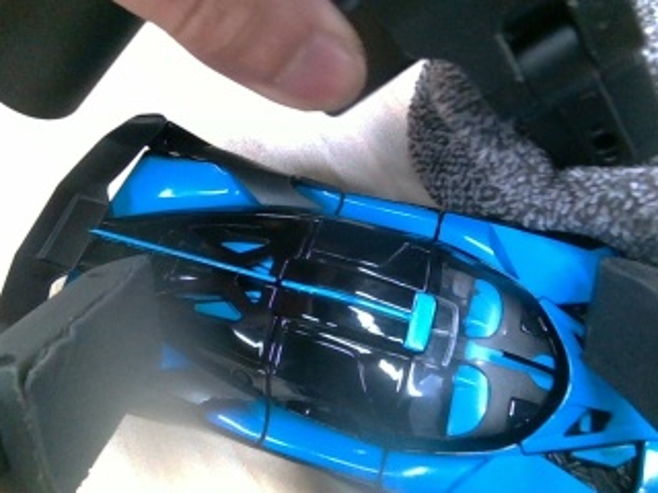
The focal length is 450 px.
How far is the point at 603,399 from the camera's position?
0.295ft

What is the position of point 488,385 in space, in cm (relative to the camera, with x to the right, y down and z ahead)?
(3.2, 2.8, 9.1)

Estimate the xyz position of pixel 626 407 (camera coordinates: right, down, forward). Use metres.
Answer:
(0.060, 0.033, 0.089)

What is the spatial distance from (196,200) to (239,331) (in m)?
0.036

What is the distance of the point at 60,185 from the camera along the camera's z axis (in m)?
0.107

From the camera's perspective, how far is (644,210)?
0.078 m

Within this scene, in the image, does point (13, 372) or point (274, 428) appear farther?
point (274, 428)

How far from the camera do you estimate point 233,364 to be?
3.57 inches

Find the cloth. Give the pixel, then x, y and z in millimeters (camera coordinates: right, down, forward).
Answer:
[554, 175], at (44, -14, 86)

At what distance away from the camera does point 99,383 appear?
0.240ft

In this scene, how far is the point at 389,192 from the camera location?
139 millimetres

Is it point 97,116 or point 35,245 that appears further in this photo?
point 97,116

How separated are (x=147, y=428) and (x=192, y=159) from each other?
0.069 meters

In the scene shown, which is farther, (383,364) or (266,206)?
(266,206)

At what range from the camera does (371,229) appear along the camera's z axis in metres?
0.101

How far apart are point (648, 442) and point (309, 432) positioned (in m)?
0.067

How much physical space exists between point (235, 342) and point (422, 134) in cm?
7.2

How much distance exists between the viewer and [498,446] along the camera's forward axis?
3.42 inches
